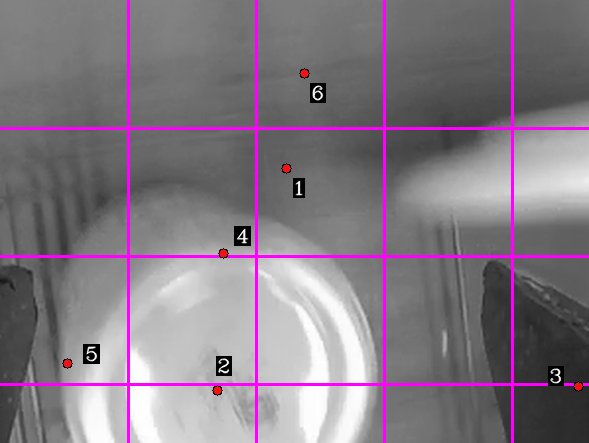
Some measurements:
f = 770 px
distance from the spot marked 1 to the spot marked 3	25.2 centimetres
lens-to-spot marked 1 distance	34.9 centimetres
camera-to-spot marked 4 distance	19.9 centimetres
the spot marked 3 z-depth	10.5 centimetres
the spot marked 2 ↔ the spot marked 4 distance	3.8 centimetres
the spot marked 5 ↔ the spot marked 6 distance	19.5 centimetres
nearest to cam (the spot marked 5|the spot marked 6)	The spot marked 5
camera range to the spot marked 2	20.7 centimetres
